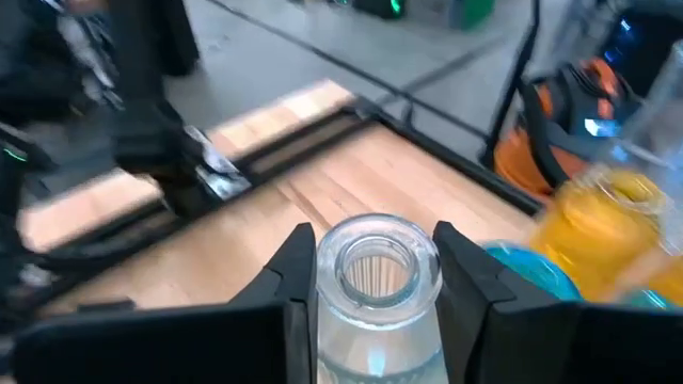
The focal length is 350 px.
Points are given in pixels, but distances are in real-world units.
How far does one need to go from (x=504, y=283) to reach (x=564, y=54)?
326.8cm

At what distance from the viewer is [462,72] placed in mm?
2596

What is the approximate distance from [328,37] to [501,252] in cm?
324.2

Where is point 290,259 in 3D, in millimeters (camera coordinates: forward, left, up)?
(83, 12, -17)

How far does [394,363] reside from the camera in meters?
0.089

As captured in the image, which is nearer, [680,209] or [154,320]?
[154,320]

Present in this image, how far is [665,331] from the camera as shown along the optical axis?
1.50 inches

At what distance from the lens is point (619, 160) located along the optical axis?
288 mm

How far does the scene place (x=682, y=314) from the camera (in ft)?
0.123

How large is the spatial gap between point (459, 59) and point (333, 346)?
3026mm

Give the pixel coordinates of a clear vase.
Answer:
(376, 280)

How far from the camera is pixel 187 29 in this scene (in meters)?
2.503

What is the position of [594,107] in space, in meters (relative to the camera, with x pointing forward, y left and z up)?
(1.252, -0.932, 0.305)

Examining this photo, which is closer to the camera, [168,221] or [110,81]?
[168,221]

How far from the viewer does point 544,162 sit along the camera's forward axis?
1.147 meters

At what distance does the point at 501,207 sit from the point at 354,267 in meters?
0.480

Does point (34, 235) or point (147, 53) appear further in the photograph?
point (34, 235)

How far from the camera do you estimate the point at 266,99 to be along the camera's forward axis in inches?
93.21
